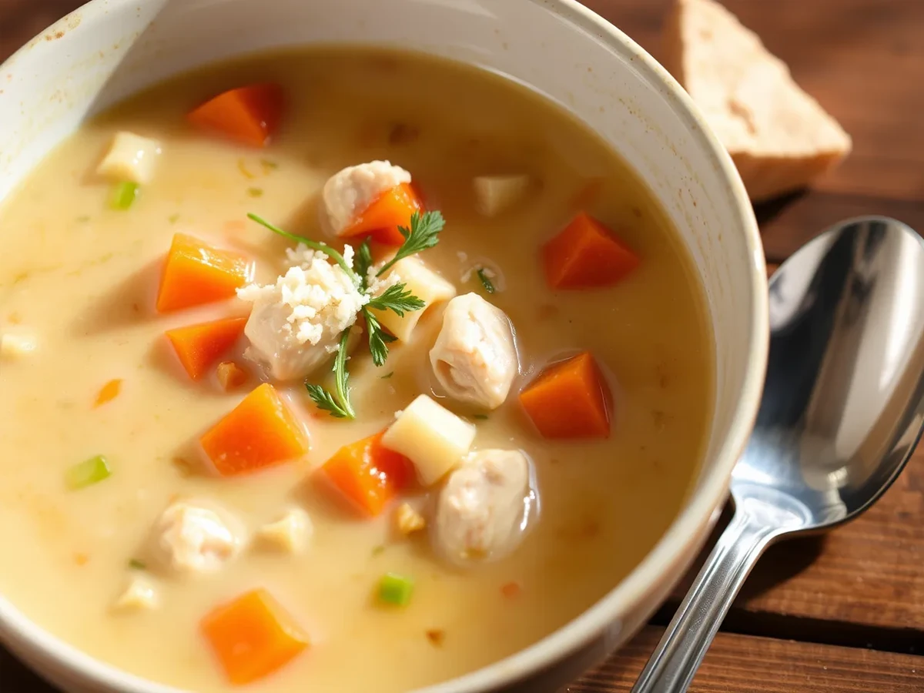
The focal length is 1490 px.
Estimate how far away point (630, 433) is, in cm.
27.7
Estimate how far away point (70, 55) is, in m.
0.302
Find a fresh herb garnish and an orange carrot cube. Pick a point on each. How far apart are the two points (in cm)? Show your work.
Fresh herb garnish: pixel (379, 303), depth ~ 28.2 cm
Orange carrot cube: pixel (255, 434), depth ~ 27.3 cm
Difference across the image ~ 3.3 cm
Depth difference = 28.2 - 27.3 = 0.9 cm
Straight-line distance = sqrt(difference across the image**2 + depth difference**2) = sqrt(3.3**2 + 0.9**2) = 3.4 cm
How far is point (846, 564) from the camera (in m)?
0.302
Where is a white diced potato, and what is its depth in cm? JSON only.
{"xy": [430, 438], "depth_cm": 27.0}
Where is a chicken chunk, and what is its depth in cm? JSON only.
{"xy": [301, 314], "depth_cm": 27.3}
